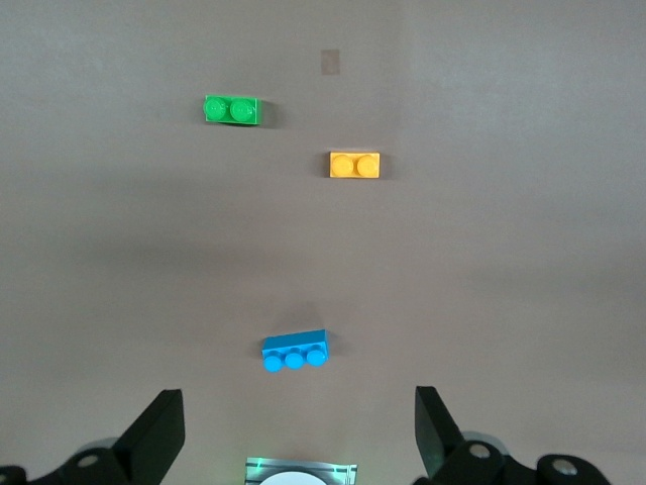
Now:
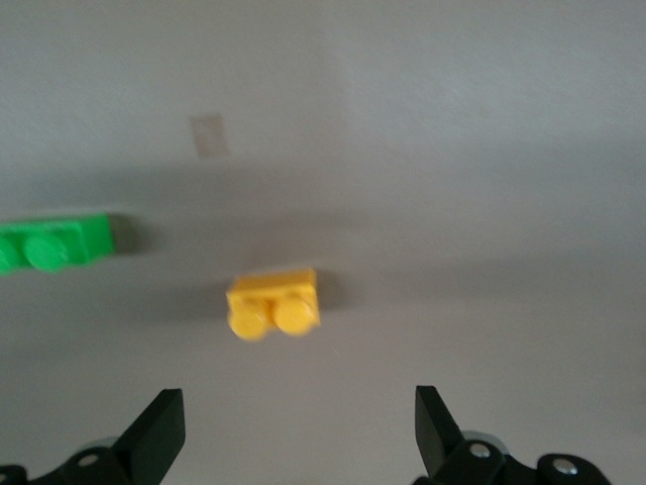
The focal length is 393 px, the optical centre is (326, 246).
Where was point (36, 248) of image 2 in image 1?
[238, 107]
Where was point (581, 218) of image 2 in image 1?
[539, 141]
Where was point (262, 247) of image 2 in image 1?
[349, 133]
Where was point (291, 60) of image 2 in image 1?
[384, 24]
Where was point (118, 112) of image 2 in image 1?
[282, 42]
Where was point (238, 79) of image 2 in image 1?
[353, 31]
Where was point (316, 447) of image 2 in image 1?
[359, 272]
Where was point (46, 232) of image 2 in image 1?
[243, 100]
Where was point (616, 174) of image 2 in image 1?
[562, 115]
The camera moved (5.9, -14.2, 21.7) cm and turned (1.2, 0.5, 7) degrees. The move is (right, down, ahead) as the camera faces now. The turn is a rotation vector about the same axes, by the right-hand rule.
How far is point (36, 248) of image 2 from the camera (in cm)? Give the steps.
Match in image 1: (238, 107)
Lens distortion: small
Corrected for the turn = (238, 107) rotated by (-1.2, -0.5, -7) degrees = (219, 128)
Shift in x = 219 - 36 = 183 px
Pixels from centre = 219 - 326 = -107 px
Depth = (focal length * move right - pixels from centre * move ahead) / shift = (393 * 5.9 - (-107) * 21.7) / 183 = (2318.7 - (-2321.9)) / 183 = 4640.6 / 183 = 25.4 cm
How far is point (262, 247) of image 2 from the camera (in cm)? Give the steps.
Match in image 1: (349, 133)
Lens distortion: small
Corrected for the turn = (349, 133) rotated by (-1.2, -0.5, -7) degrees = (332, 140)
Shift in y = 140 - 247 = -107 px
Pixels from centre = 140 - 246 = -106 px
Depth = (focal length * move down - pixels from centre * move ahead) / shift = (393 * (-14.2) - (-106) * 21.7) / (-107) = (-5580.6 - (-2300.2)) / (-107) = -3280.4 / (-107) = 30.7 cm
